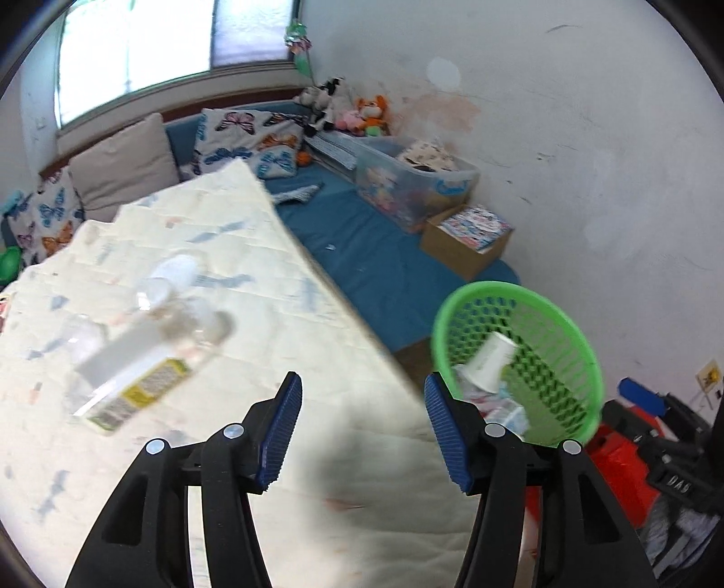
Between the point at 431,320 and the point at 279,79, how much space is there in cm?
218.7

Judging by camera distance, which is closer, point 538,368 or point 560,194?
point 538,368

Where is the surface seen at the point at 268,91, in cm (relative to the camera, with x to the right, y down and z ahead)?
(-63.0, -146.5, 138.3)

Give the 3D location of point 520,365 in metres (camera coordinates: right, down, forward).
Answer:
(0.289, 0.105, 0.441)

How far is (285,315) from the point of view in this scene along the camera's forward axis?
0.26 metres

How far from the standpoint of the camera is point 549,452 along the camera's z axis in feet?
0.21

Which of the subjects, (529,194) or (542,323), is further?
(529,194)

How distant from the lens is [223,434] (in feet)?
0.23

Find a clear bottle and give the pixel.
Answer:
(149, 362)

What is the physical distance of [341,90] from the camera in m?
1.18

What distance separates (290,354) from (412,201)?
0.78 meters

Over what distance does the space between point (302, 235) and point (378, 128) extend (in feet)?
2.41

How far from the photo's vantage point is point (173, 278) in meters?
0.28

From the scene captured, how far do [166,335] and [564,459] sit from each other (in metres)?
0.30

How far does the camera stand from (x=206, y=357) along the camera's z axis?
221 mm

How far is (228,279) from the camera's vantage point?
0.29 metres

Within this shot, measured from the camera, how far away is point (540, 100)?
543 mm
